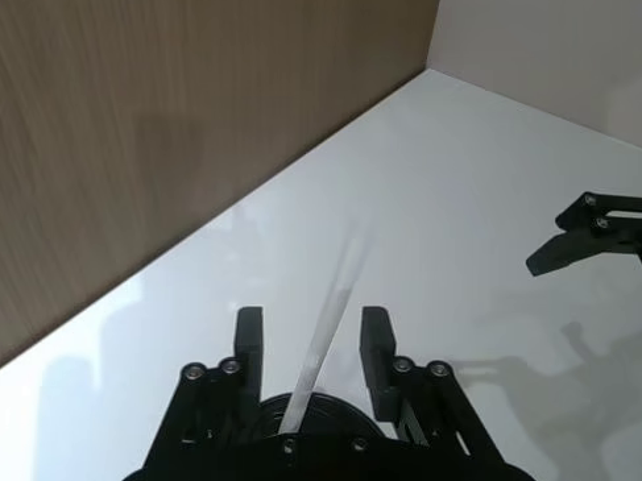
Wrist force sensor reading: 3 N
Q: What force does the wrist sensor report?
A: 3 N
Q: For this image, determine the depth of pixel column 61, row 402. I need it in cm. Tell me briefly.
A: Roughly 36.2 cm.
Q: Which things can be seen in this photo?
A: A black two-fingered gripper, a thin translucent strip or tube, part of another black gripper, a wood-grain panel and a white surface are in view.
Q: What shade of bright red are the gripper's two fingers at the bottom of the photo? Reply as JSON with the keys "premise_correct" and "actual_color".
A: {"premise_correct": false, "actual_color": "black"}
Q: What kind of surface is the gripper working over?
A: It is working over a plain, smooth white surface.
Q: Work out how far the straw at column 324, row 334 is from the camera's viewpoint. I need it in cm. Tell me briefly.
A: Roughly 41.6 cm.
Q: Length of the straight line joining pixel column 61, row 402 and the straw at column 324, row 334? I need it in cm. Answer in a sentence.
A: I get 19.9 cm.
